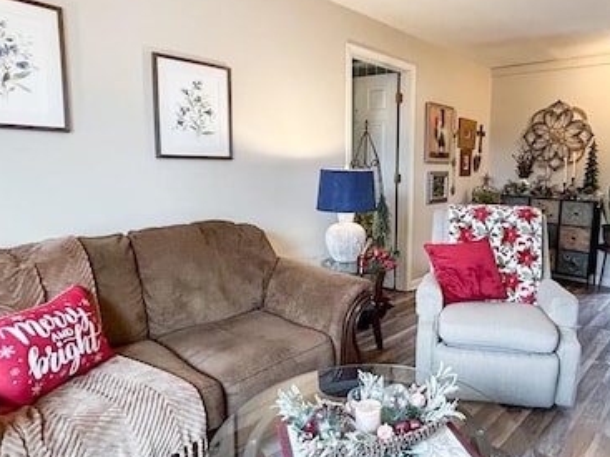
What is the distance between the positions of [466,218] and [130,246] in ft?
6.08

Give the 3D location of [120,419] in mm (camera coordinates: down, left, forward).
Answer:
(595, 546, 1548)

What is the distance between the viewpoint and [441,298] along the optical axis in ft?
7.30

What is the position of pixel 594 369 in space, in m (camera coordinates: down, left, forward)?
(0.87, -1.77, 2.41)

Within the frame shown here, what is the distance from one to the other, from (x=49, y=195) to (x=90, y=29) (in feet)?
2.47

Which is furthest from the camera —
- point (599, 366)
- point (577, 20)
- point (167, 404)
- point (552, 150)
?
point (552, 150)

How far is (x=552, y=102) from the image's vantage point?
417 centimetres

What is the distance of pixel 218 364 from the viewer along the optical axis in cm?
185

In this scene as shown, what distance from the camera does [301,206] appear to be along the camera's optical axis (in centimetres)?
306

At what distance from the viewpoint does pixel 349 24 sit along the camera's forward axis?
10.4 feet

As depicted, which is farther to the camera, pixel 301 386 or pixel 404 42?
pixel 404 42

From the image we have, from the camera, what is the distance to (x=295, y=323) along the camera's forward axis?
2.28 metres

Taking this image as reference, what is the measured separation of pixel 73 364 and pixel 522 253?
2.26m

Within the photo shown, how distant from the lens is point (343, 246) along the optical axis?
2886mm

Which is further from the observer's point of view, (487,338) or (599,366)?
(599,366)

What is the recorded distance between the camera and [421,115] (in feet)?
12.6

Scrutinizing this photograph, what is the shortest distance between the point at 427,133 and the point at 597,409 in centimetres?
265

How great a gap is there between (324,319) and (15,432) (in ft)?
3.84

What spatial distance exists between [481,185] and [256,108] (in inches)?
121

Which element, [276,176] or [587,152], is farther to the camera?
[587,152]

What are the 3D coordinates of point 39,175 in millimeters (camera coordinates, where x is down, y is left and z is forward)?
(-229, 1071, 2115)

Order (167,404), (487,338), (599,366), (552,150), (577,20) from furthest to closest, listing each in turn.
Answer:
(552,150) > (577,20) > (599,366) > (487,338) > (167,404)

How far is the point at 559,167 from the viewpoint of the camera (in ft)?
13.9
